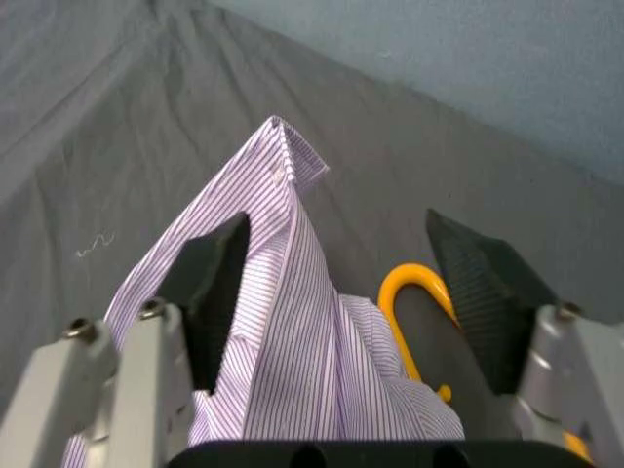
The nearer to the camera, of the spot at pixel (527, 97) and the lilac shirt near (284, 341), is the lilac shirt near (284, 341).
The range from the camera to the spot at pixel (522, 153) is 32.7 cm.
The spot at pixel (573, 32) sits 27.0 cm from the camera.
The camera is separated from the spot at pixel (43, 125) by 32.7 cm.
In the comparison between the spot at pixel (584, 85) and the spot at pixel (330, 41), the closer to the camera is the spot at pixel (584, 85).
The spot at pixel (213, 116) is at a depth of 34.6 cm.
distance from the lilac shirt near (284, 341) to the spot at pixel (330, 41) is roughly 35.6 cm
